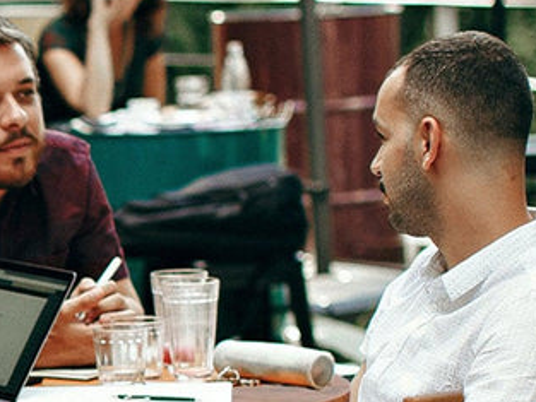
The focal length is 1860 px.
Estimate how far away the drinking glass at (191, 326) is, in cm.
328.1
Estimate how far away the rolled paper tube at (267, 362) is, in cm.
333.2
